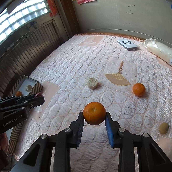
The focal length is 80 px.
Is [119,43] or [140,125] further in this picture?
[119,43]

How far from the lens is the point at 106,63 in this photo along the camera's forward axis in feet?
0.858

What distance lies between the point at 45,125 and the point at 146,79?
31.6cm

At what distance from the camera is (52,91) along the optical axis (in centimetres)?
24.7

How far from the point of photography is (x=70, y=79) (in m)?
0.258

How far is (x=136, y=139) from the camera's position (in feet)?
0.183

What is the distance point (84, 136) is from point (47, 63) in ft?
1.263

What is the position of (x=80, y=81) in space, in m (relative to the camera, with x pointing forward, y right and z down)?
(0.240, -0.015, -0.013)

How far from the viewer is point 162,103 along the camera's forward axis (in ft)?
0.439

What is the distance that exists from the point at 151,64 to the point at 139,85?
0.140 metres

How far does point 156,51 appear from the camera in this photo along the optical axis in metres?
0.213

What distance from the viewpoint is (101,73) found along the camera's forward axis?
241 mm

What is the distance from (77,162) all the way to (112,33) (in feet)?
2.130

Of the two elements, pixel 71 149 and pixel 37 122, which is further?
pixel 37 122

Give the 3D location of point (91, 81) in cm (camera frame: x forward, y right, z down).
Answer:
(21.3, 1.3, -1.3)

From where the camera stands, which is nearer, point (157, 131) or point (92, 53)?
point (157, 131)

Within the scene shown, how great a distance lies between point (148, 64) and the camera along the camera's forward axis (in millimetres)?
217
